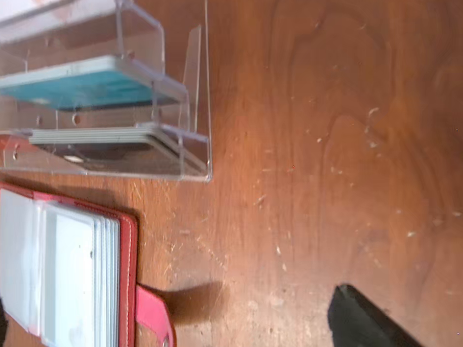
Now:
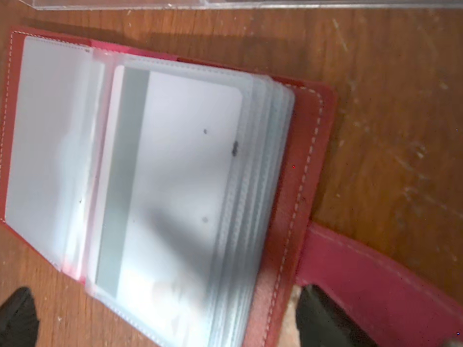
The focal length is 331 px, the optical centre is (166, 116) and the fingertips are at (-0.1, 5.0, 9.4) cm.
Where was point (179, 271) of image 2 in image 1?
[79, 321]
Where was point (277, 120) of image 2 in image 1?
[109, 238]
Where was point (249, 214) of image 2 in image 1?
[103, 287]
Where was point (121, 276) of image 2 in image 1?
[55, 329]
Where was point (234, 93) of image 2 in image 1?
[88, 226]
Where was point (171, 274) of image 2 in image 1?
[76, 323]
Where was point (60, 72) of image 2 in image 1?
[18, 210]
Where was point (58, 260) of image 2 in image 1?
[27, 325]
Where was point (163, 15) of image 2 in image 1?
[67, 176]
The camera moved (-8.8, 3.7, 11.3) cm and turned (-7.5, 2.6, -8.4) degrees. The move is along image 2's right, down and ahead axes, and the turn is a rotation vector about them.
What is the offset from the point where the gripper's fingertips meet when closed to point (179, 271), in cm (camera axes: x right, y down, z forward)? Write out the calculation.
Same point in image 1: (79, 321)
Lens distortion: small
With the camera's turn undone = (79, 321) rotated by (7.5, -2.6, 8.4) degrees = (44, 253)
Shift in x = 44 − 179 = -135 px
Pixels from centre = 44 − 166 = -122 px
Depth = (focal length × move right − pixels from centre × move ahead) ÷ shift = (331 × (-8.8) − (-122) × 11.3) ÷ (-135) = (-2912.8 − (-1378.6)) ÷ (-135) = -1534.2 ÷ (-135) = 11.4 cm
Right of the camera ≈ 0.5 cm
Down from the camera ≈ 5.0 cm
Offset = (right, down, depth) − fingertips = (0.5, 5.0, 11.4) − (-0.1, 5.0, 9.4) = (0.6, 0.0, 2.0) cm
Would the fingertips close on that exact spot? no
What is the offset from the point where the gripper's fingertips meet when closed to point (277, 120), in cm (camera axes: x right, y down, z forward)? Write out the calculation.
Same point in image 1: (109, 238)
Lens distortion: small
With the camera's turn undone = (109, 238) rotated by (7.5, -2.6, 8.4) degrees = (82, 182)
Shift in x = 82 − 277 = -195 px
Pixels from centre = 82 − 166 = -84 px
Depth = (focal length × move right − pixels from centre × move ahead) ÷ shift = (331 × (-8.8) − (-84) × 11.3) ÷ (-195) = (-2912.8 − (-949.2)) ÷ (-195) = -1963.6 ÷ (-195) = 10.1 cm
Right of the camera = (x − centre x) × depth ÷ focal length = (277 − 166) × 10.1 ÷ 331 = 3.4 cm
Down from the camera = (y − centre y) × depth ÷ focal length = (120 − 116) × 10.1 ÷ 331 = 0.1 cm
Offset = (right, down, depth) − fingertips = (3.4, 0.1, 10.1) − (-0.1, 5.0, 9.4) = (3.5, -4.9, 0.7) cm
Would the fingertips close on that exact spot? no
